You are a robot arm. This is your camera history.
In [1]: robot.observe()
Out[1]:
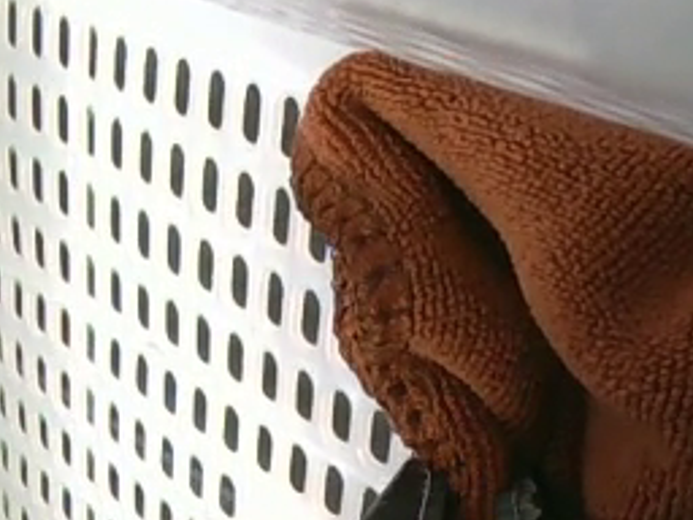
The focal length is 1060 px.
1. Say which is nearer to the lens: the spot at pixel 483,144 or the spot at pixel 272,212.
spot at pixel 483,144
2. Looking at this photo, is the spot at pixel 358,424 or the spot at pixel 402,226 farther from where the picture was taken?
spot at pixel 358,424
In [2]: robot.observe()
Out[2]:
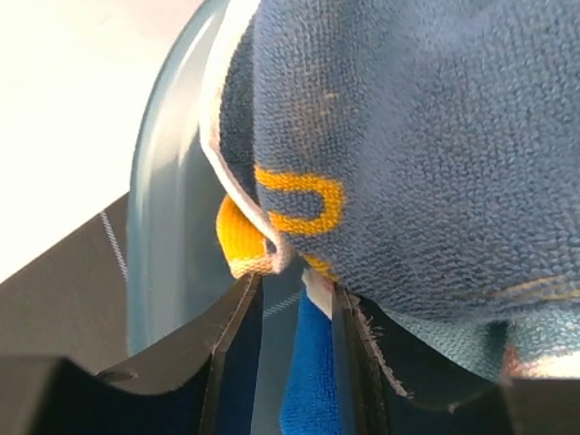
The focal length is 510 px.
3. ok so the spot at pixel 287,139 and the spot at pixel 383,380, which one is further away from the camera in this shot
spot at pixel 287,139
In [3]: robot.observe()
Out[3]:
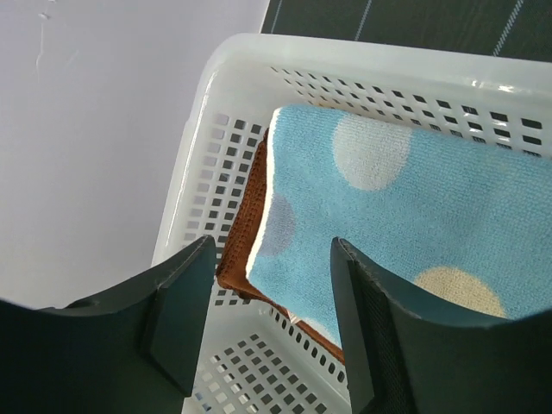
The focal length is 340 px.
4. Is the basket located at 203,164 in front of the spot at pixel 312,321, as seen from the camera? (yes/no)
no
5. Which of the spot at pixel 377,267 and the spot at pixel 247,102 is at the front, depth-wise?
spot at pixel 377,267
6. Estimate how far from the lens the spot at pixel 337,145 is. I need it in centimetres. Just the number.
18
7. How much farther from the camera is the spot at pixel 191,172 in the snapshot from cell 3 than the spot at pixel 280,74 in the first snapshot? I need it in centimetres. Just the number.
6
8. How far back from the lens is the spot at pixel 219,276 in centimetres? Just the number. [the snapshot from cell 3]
27
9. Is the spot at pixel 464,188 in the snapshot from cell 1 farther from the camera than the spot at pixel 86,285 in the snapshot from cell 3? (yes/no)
no
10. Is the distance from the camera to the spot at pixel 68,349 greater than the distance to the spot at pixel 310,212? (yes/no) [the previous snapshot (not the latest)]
yes
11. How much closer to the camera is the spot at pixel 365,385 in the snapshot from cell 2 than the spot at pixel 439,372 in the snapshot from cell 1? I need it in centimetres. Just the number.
5
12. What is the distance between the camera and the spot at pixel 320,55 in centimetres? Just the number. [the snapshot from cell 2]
12
